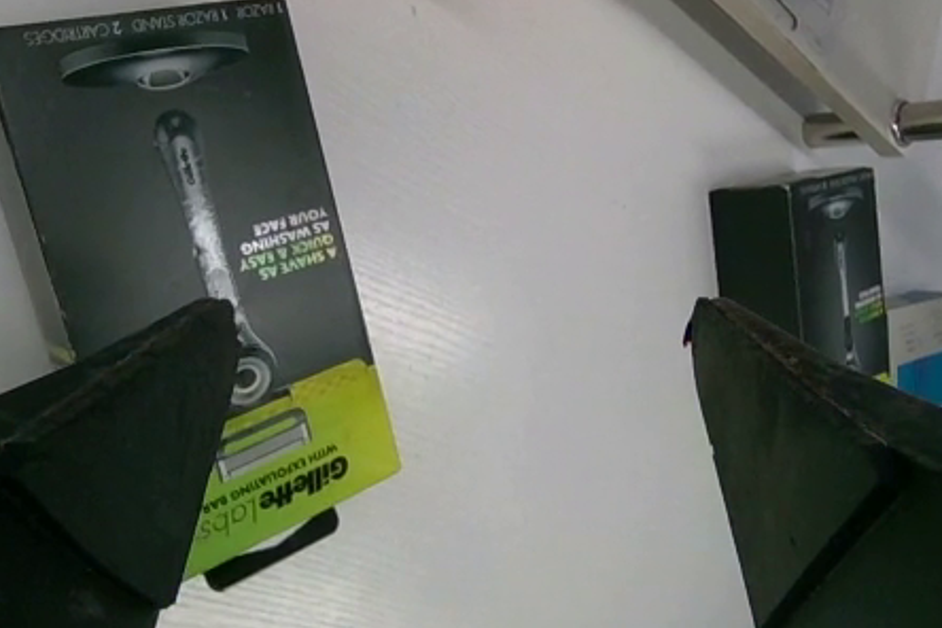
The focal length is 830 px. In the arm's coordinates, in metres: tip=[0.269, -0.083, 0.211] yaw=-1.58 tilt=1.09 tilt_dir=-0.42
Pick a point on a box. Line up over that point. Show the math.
Box: pixel (798, 249)
Where the gripper would land: (153, 293)
Gap right in the picture ≈ 0.332 m
Gap up in the picture ≈ 0.019 m
Picture right, in the arm's axes = (cos(yaw), sin(yaw)) = (cos(-1.58), sin(-1.58)) = (-0.009, -1.000)
Picture up, in the arm's axes = (-sin(yaw), cos(yaw)) = (1.000, -0.009)
Move = gap right × picture right + gap up × picture up = 0.332 × (-0.009, -1.000) + 0.019 × (1.000, -0.009) = (0.016, -0.332) m
Target = tip + move = (0.269, -0.083) + (0.016, -0.332) = (0.285, -0.415) m
Length of the move = √(0.016² + (-0.332)²) = 0.332 m
Already lined up (within 0.02 m)? 0.332 ≥ 0.02, so no
